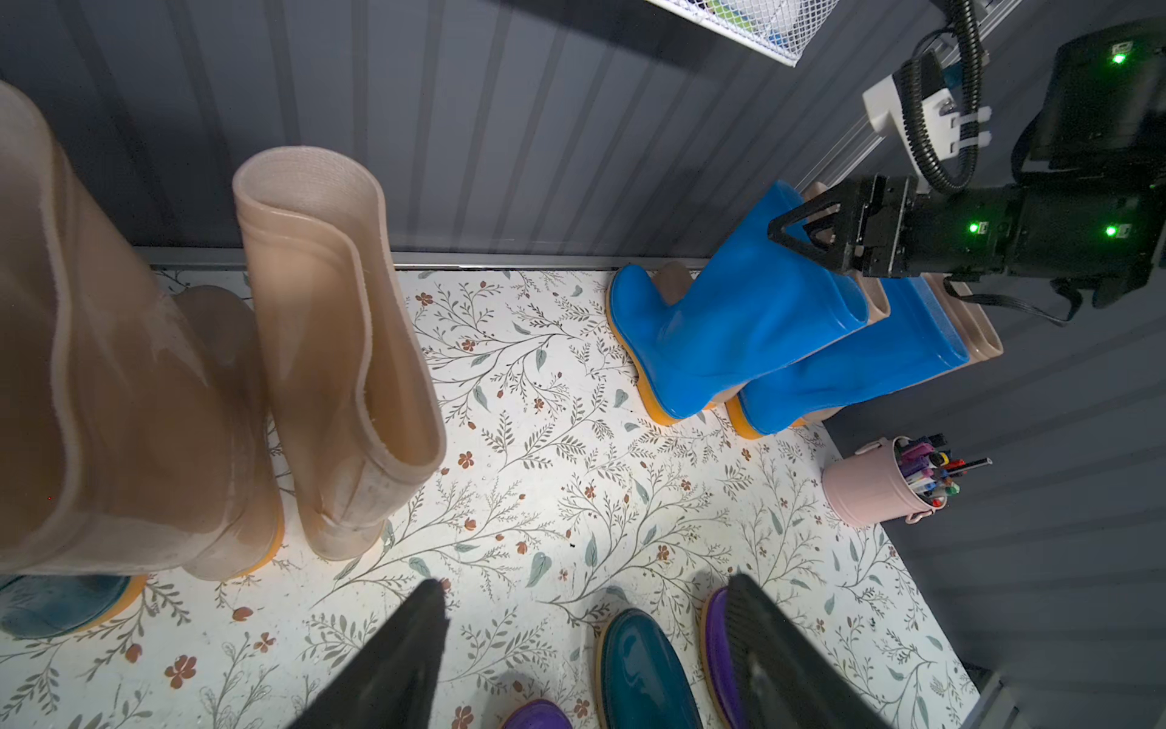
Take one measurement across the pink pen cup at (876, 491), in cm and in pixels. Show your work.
Actual size ≈ 10.7 cm
Opposite edges: (839, 516), (902, 475)
Size in pixels = √((902 - 839)² + (516 - 475)²) = 75 px
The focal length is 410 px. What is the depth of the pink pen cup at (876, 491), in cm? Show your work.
Depth = focal length · actual size / size in pixels = 410 · 10.7 / 75 = 58.5 cm
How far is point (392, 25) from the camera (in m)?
0.334
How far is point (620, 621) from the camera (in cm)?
37.7
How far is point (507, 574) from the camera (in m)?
0.389
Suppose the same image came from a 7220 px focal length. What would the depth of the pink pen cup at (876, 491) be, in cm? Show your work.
Depth = focal length · actual size / size in pixels = 7220 · 10.7 / 75 = 1030.1 cm
